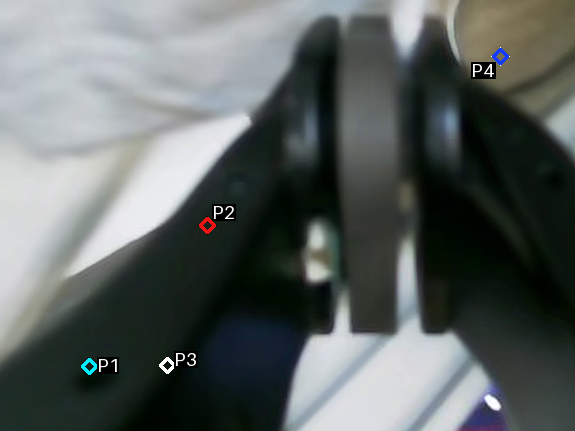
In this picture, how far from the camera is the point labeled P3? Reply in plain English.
From where the picture was taken, the point labeled P3 is about 2.5 inches away.

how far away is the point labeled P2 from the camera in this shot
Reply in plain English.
The point labeled P2 lies at roughly 3.2 inches from the camera.

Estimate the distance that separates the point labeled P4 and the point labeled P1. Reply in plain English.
The Euclidean distance from the point labeled P4 to the point labeled P1 measures 37.9 inches.

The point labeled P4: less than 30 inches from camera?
No.

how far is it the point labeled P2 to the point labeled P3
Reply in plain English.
The actual distance between the point labeled P2 and the point labeled P3 is close to 0.8 inches.

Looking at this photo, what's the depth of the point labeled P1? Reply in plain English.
The point labeled P1 has a depth from the camera of 2.6 inches.

